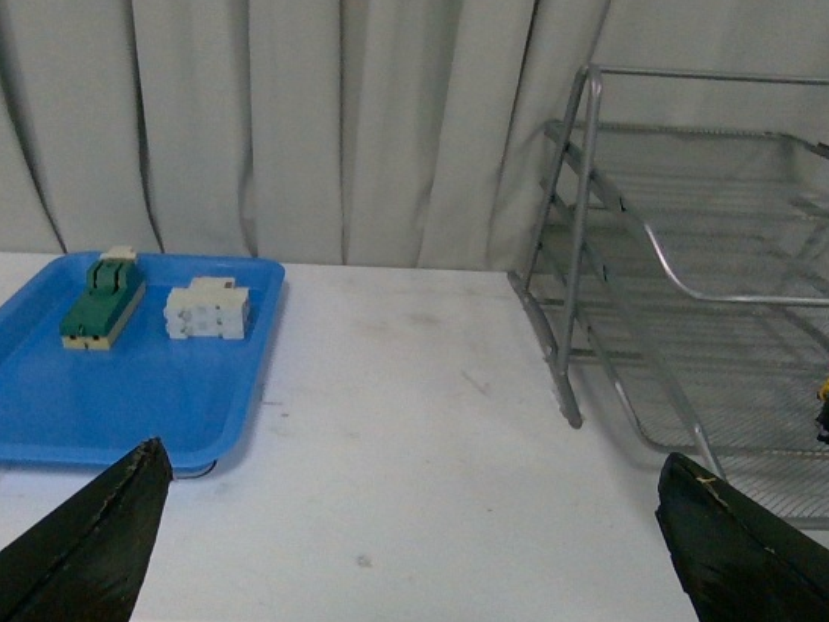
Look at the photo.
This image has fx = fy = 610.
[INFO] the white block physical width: 8 cm
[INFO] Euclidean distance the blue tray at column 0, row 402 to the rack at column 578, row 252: 50 cm
